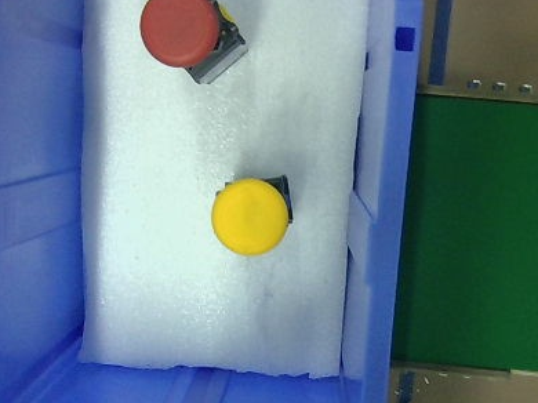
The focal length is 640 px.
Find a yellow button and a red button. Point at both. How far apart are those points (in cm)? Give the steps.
Yellow button: at (253, 218), depth ≈ 31.8 cm
Red button: at (178, 25), depth ≈ 30.7 cm
Gap in the image plane ≈ 9.9 cm
Depth gap = 31.8 - 30.7 = 1.1 cm
Total distance = √(gap in the image plane² + depth gap²) = √(9.9² + 1.1²) = 10.0 cm
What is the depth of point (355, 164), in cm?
39.0
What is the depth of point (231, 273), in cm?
40.1
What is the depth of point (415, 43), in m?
0.278
